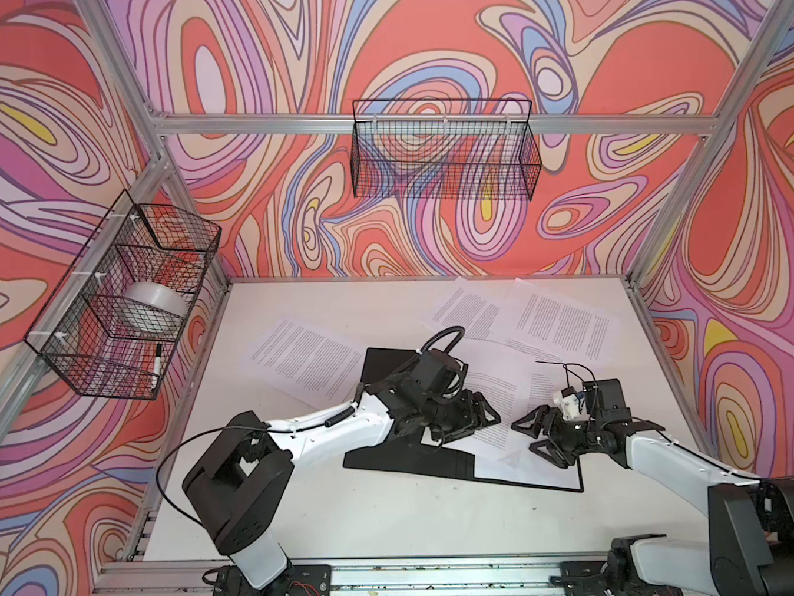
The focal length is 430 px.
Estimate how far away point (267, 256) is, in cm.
121.4
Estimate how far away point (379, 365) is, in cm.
105.5
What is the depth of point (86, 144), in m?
0.753
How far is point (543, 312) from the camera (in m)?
1.169
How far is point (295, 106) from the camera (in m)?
0.916
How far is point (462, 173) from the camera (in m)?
1.045
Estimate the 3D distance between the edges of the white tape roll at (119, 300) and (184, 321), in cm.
9.9
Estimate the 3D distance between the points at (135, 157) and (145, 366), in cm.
45.5
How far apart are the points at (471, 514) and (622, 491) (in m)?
0.308
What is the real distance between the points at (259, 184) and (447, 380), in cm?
70.5
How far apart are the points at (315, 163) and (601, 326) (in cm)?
83.0
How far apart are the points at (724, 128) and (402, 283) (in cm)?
82.7
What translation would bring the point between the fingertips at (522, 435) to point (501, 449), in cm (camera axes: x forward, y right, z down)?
0.8, -4.1, 3.0
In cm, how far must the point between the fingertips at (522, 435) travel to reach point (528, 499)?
12.2
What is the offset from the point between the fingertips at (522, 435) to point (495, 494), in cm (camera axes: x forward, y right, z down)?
-2.8, -6.1, 11.1
